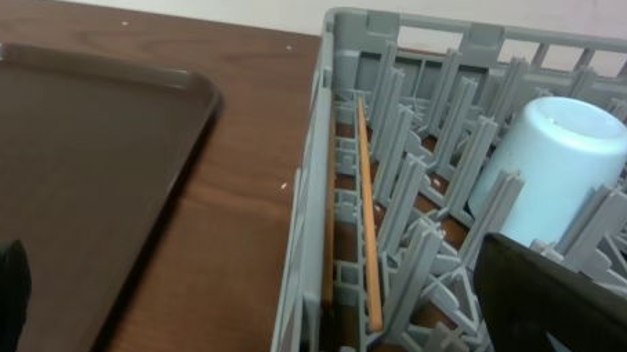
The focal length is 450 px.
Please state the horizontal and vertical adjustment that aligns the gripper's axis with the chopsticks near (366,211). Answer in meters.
Right by 0.082 m, down by 0.124 m.
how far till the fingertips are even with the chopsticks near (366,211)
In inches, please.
Approx. 7.3 in.
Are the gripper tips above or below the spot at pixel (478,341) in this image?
Above.
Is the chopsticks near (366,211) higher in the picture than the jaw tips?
Yes.
